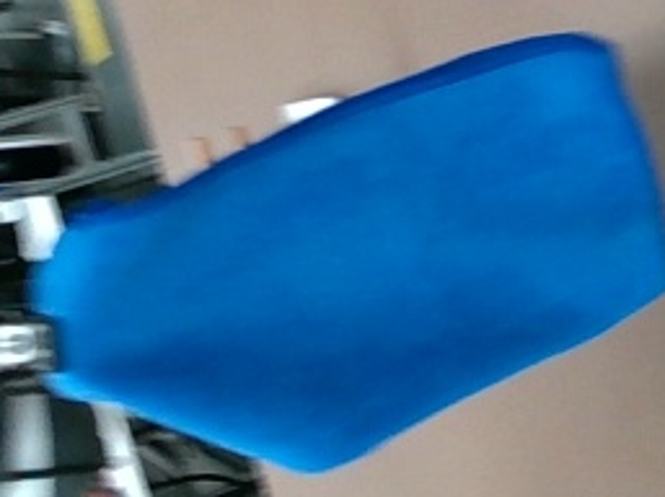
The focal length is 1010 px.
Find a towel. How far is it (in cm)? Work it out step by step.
Pixel: (371, 247)
Opposite edges: (292, 124), (421, 424)
Size in the image = sqrt((421 - 292)^2 + (424 - 124)^2) = 327 px
Actual size: about 14.4 cm
Depth = focal length * actual size / size in the image = 1010 * 14.4 / 327 = 44.5 cm
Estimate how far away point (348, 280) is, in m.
0.420
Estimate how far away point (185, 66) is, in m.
1.414
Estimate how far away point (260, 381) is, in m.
0.419
